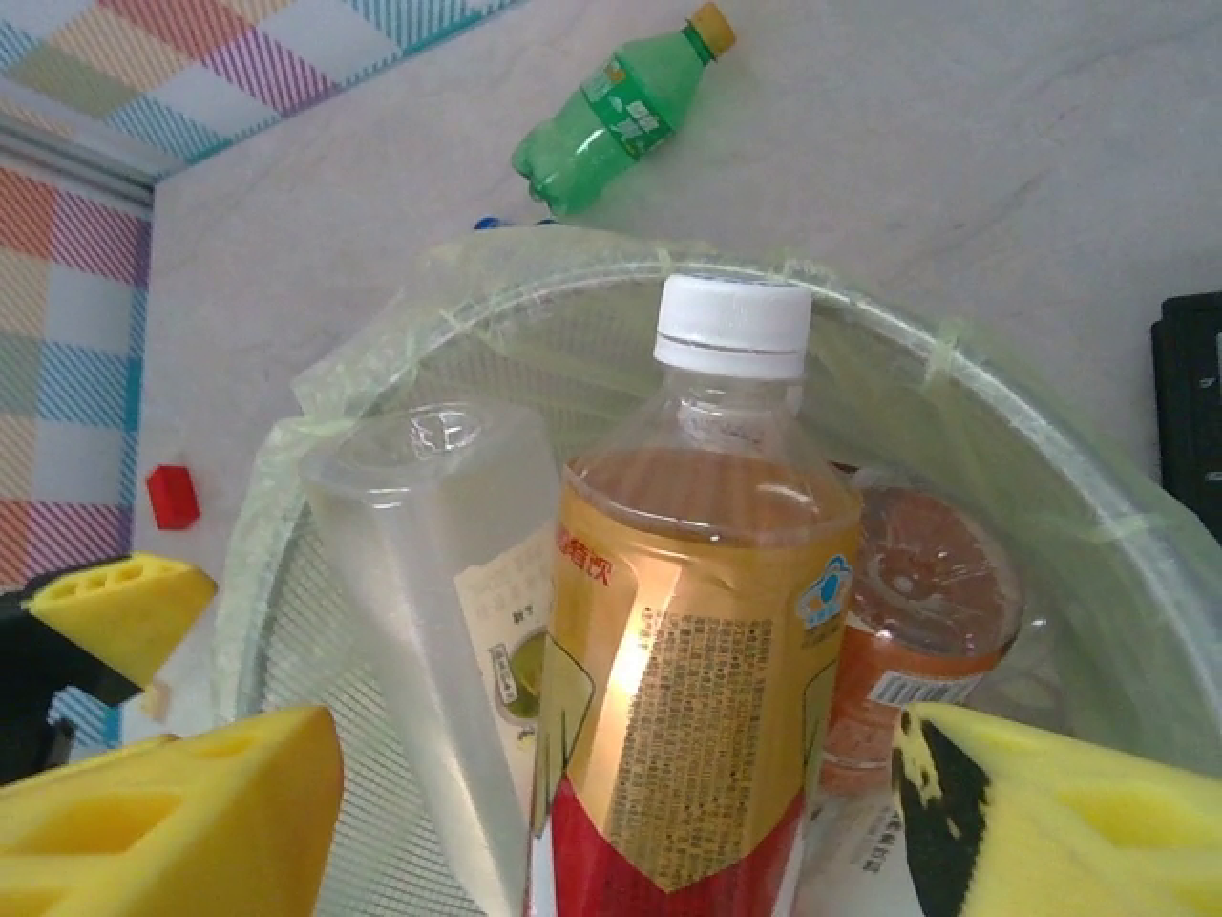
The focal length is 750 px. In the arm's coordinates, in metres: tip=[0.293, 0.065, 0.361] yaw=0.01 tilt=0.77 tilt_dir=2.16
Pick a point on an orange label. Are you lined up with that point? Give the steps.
Orange label: at (863, 723)
Going straight down, the gripper lands at: (755, 687)
Error right in the picture ≈ 0.009 m
Error up in the picture ≈ -0.015 m
Picture right, in the arm's axes = (cos(yaw), sin(yaw)) = (cos(0.01), sin(0.01)) = (1.000, 0.010)
Picture up, in the arm's axes = (-sin(yaw), cos(yaw)) = (-0.010, 1.000)
Move = error right * picture right + error up * picture up = 0.009 * (1.000, 0.010) + (-0.015) * (-0.010, 1.000) = (0.009, -0.015) m
Goal = tip + move = (0.293, 0.065) + (0.009, -0.015) = (0.302, 0.050) m
Distance to move = sqrt(0.009^2 + (-0.015)^2) = 0.017 m
Lined up (within 0.02 m)? 0.017 < 0.02, so yes
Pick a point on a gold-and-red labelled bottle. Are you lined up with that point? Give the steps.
Gold-and-red labelled bottle: at (707, 650)
Going straight down, the gripper lands at: (755, 687)
Error right in the picture ≈ -0.007 m
Error up in the picture ≈ 0.008 m
Picture right, in the arm's axes = (cos(yaw), sin(yaw)) = (cos(0.01), sin(0.01)) = (1.000, 0.010)
Picture up, in the arm's axes = (-sin(yaw), cos(yaw)) = (-0.010, 1.000)
Move = error right * picture right + error up * picture up = -0.007 * (1.000, 0.010) + 0.008 * (-0.010, 1.000) = (-0.007, 0.008) m
Goal = tip + move = (0.293, 0.065) + (-0.007, 0.008) = (0.286, 0.073) m
Distance to move = sqrt((-0.007)^2 + 0.008^2) = 0.011 m
Lined up (within 0.02 m)? 0.011 < 0.02, so yes
